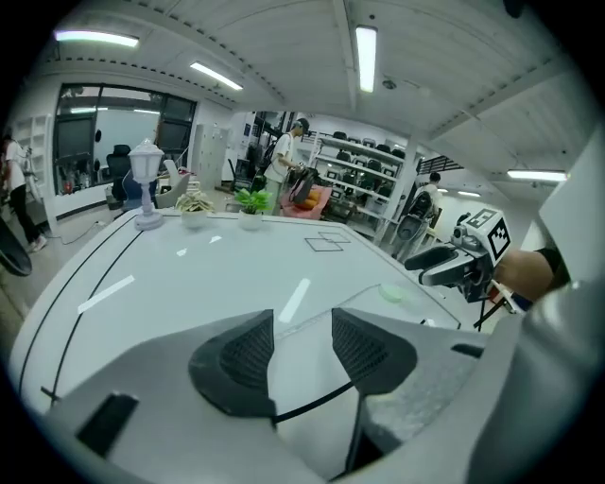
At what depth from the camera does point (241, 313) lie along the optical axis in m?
0.157

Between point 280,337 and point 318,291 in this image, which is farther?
point 318,291

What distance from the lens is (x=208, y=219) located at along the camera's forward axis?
34.3cm

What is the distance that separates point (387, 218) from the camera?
2.758 metres

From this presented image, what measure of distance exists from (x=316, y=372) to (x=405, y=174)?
3753mm

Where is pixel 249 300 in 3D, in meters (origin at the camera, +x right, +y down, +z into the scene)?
(-0.074, 0.081, 0.177)

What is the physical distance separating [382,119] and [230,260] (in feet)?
13.616

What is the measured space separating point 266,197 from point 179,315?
0.966 ft

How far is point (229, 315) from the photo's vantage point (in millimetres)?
149

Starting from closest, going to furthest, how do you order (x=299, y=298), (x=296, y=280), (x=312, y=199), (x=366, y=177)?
(x=299, y=298) < (x=296, y=280) < (x=312, y=199) < (x=366, y=177)

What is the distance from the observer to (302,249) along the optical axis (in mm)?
342

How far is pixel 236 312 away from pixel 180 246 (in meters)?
0.184

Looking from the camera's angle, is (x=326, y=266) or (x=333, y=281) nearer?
(x=333, y=281)

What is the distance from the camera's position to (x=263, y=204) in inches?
13.43

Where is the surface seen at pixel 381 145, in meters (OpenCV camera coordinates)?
(1.725, -2.137, 2.618)

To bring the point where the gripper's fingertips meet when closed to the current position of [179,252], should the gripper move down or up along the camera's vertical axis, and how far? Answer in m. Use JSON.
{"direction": "up", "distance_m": 0.031}

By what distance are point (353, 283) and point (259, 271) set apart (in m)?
0.181

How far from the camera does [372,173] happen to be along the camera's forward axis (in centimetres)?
277.2

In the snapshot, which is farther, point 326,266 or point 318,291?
point 326,266

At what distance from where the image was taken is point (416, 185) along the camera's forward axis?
6.349m

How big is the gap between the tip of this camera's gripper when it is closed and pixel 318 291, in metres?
0.123

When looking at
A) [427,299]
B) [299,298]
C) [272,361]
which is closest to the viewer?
[272,361]

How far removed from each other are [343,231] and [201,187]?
4.588m

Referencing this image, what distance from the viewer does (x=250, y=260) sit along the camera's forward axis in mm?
252

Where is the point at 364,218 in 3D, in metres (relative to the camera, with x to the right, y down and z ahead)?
(1.773, -0.639, 3.999)

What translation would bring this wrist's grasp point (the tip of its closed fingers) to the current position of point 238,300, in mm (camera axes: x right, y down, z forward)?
(-95, 26, 62)

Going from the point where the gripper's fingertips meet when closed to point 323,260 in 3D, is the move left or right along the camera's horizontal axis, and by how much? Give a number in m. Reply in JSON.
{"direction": "right", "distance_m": 0.037}
